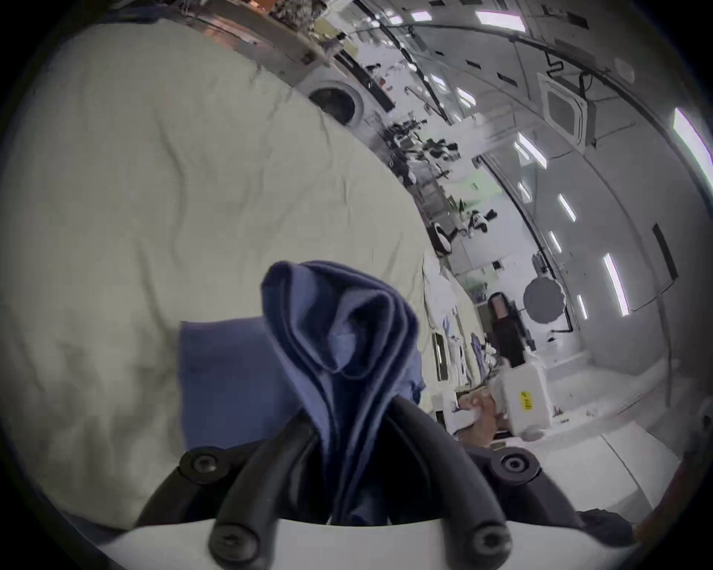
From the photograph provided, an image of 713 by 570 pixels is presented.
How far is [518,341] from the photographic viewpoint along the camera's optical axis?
23.4cm

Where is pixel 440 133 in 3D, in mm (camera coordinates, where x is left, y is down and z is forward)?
(-2682, -4880, 5285)

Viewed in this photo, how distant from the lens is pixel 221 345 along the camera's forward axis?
7.06 inches

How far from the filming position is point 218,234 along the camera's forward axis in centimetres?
21.7

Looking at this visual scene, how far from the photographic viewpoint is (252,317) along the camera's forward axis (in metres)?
0.223

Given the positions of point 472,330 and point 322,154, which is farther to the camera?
point 472,330

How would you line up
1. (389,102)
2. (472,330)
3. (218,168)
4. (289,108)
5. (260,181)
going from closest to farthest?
(218,168) < (260,181) < (289,108) < (389,102) < (472,330)

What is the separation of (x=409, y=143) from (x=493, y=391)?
7.314 metres

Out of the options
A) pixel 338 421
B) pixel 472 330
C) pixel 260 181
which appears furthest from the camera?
pixel 472 330

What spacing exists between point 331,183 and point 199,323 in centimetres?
43.4

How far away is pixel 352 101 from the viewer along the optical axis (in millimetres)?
1056

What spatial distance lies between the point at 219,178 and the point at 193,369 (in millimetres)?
250

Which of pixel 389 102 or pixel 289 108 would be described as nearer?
pixel 289 108

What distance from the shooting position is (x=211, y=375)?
0.487 ft

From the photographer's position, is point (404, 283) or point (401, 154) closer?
point (404, 283)

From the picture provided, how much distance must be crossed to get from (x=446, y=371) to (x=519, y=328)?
0.457 metres

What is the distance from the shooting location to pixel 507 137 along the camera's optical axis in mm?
4638

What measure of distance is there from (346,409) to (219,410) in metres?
0.136

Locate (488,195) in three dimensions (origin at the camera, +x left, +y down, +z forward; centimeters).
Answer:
(-318.2, -217.5, 417.7)

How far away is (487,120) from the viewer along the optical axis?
4.323 metres

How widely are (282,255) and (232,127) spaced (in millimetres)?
275

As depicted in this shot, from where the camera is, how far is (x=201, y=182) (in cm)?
20.9

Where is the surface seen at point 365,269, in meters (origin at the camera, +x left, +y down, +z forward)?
(-0.018, -0.034, 0.462)
